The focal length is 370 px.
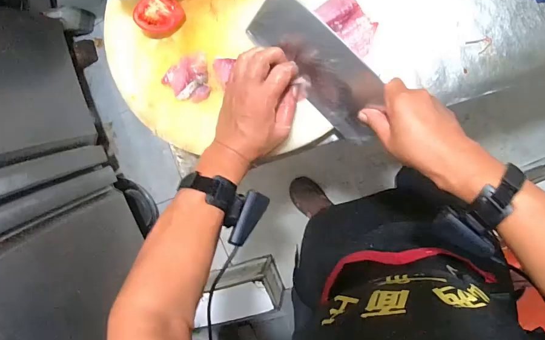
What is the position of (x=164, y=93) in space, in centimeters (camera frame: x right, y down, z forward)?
(-15.4, -10.8, 50.6)

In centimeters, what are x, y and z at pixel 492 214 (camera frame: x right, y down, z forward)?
(20.1, 4.0, 29.8)

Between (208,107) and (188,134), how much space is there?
0.048 metres

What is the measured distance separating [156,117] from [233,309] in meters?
0.920

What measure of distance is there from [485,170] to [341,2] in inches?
10.67

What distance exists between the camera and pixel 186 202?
1.305ft

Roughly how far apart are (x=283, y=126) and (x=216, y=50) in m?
0.144

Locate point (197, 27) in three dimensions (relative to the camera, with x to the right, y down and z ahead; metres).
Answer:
(-0.105, -0.197, 0.481)

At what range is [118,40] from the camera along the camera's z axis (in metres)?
0.500

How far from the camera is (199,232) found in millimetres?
372

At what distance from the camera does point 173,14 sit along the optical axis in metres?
0.461

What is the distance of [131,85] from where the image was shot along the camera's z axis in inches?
20.08

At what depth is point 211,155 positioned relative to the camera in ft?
1.475

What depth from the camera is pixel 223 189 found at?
414 millimetres

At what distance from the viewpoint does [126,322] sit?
0.982 feet

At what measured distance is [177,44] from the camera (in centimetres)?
48.9
